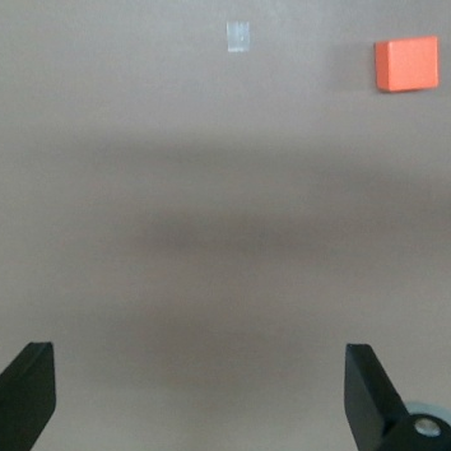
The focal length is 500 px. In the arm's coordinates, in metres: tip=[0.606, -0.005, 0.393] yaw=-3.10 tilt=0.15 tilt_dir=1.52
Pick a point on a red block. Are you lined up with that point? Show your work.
Red block: at (408, 60)
Going straight down, the gripper lands at: (227, 139)
Offset right in the picture ~ 0.185 m
Offset up in the picture ~ 0.085 m
Picture right, in the arm's axes = (cos(yaw), sin(yaw)) = (cos(-3.10), sin(-3.10)) = (-0.999, -0.042)
Picture up, in the arm's axes = (-sin(yaw), cos(yaw)) = (0.042, -0.999)
Move = offset right * picture right + offset up * picture up = 0.185 * (-0.999, -0.042) + 0.085 * (0.042, -0.999) = (-0.181, -0.093) m
Goal = tip + move = (0.606, -0.005) + (-0.181, -0.093) = (0.425, -0.098) m
Distance to move = sqrt((-0.181)**2 + (-0.093)**2) = 0.203 m
Lined up (within 0.02 m)? 0.203 >= 0.02, so no
